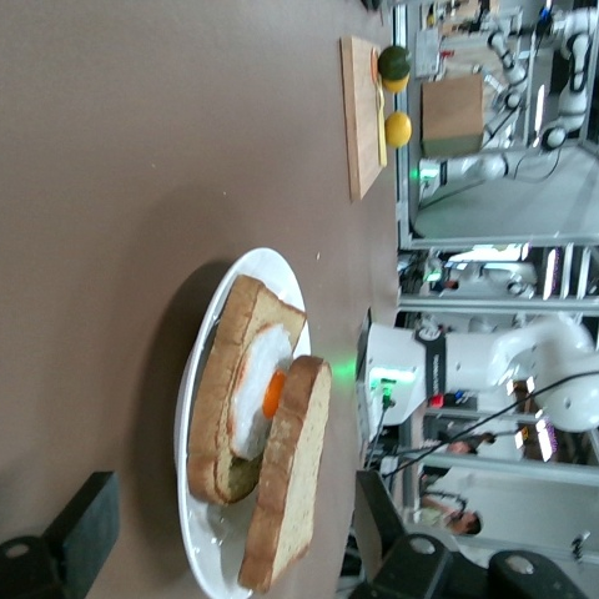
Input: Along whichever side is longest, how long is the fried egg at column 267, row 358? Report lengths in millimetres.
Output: 85 mm
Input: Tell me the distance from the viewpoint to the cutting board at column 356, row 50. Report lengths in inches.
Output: 28.4 in
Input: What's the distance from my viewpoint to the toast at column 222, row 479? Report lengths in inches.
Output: 11.3 in
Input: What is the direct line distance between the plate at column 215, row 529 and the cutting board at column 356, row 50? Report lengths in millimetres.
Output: 693 mm
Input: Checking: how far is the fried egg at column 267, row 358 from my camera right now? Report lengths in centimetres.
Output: 30.7 cm
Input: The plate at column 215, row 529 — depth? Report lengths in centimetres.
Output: 29.6 cm
